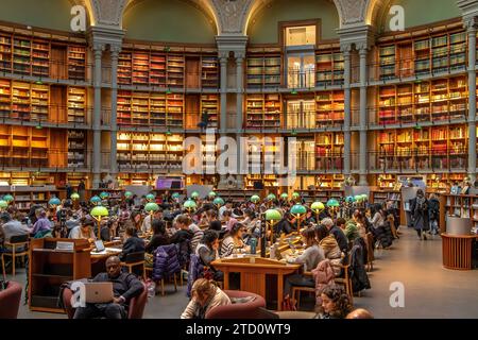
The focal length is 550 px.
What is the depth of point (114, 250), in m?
7.871
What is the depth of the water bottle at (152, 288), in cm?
770.7
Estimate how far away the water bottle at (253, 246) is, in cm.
722.7
